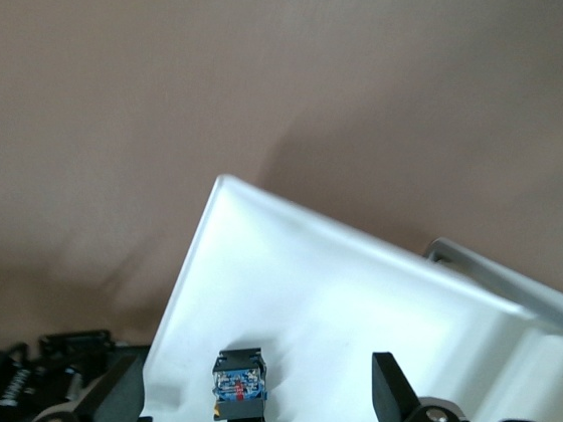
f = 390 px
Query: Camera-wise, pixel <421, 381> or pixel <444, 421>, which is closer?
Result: pixel <444, 421>
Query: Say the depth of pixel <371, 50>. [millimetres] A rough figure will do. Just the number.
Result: 329
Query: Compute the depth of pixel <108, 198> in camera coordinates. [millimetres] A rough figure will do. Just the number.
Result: 347
